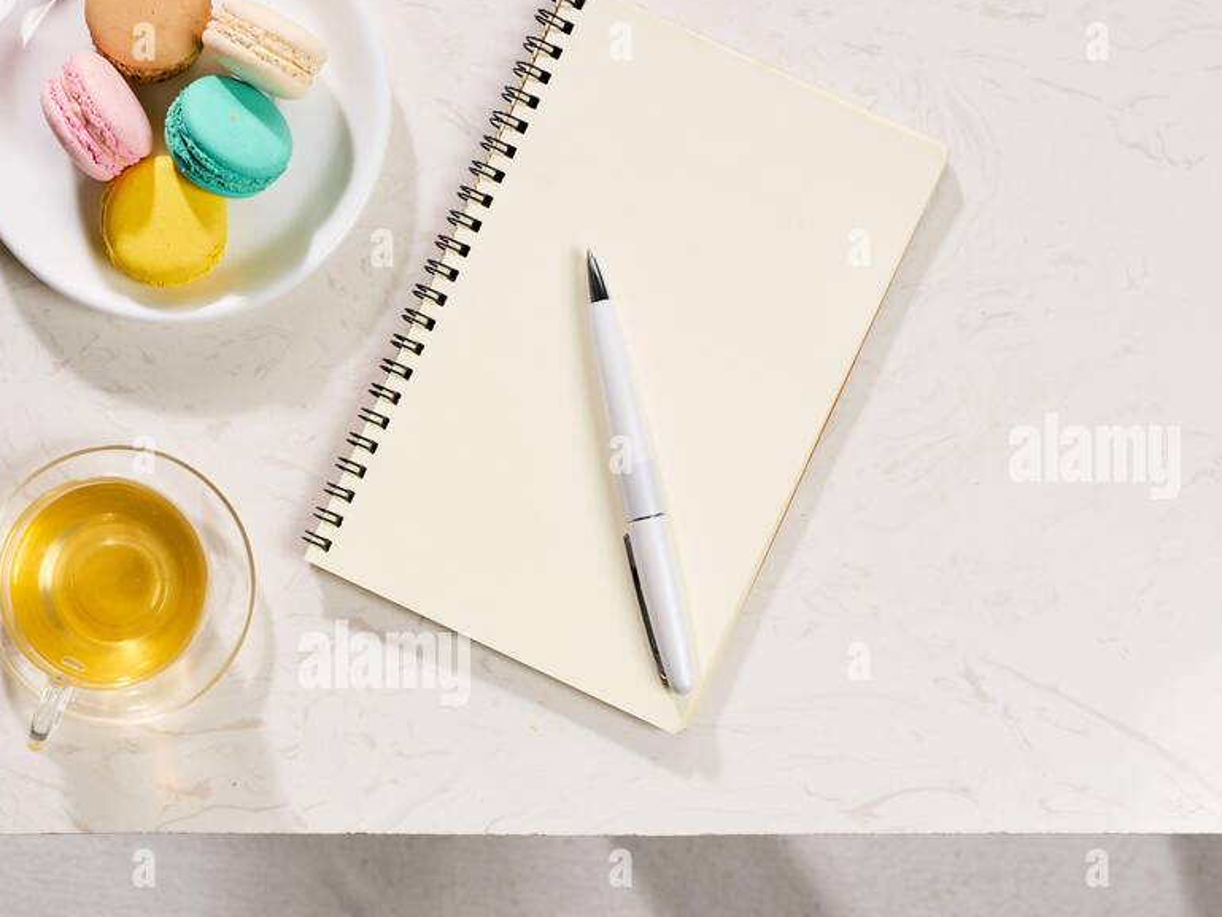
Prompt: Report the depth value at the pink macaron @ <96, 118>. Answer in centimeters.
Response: About 68.7 cm from the camera.

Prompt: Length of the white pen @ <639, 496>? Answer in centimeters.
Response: Estimated 14.7 cm.

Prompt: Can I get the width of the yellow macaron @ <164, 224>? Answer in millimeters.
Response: I'd put it at 41 mm.

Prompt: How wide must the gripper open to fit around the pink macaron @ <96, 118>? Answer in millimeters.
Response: It's about 38 mm across.

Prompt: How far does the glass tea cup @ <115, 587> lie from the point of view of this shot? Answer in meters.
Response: Maybe 0.721 m.

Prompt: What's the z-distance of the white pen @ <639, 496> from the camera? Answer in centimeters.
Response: The white pen @ <639, 496> sits about 72.0 cm away.

